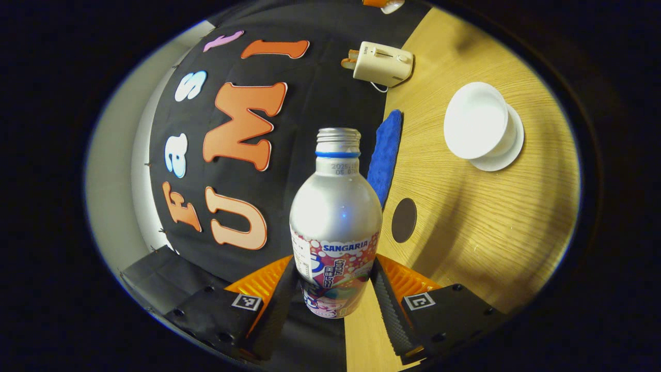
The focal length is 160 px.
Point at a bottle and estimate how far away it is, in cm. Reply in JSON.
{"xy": [336, 216], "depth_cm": 8.6}
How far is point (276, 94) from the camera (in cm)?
47.5
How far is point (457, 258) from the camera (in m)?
0.13
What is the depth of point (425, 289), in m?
0.07
